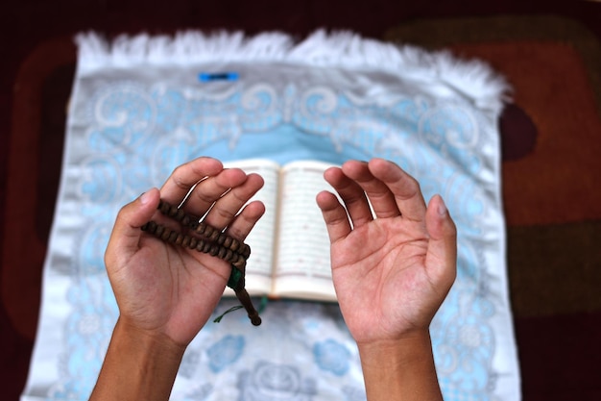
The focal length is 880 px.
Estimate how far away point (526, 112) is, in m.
1.398
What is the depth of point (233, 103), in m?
1.332
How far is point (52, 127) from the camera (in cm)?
140.1
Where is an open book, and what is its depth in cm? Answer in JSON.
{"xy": [289, 233], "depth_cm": 115.8}
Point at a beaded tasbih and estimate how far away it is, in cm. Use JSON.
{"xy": [209, 247], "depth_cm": 89.3}
